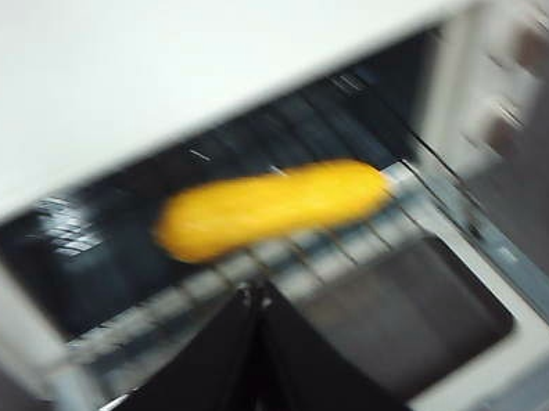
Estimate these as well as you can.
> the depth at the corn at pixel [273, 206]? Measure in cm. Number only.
34.9
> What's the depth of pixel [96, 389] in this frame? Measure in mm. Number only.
418
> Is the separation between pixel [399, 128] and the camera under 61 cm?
Yep
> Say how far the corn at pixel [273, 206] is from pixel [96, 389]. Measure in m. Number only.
0.181
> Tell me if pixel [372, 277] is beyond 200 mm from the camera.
Yep
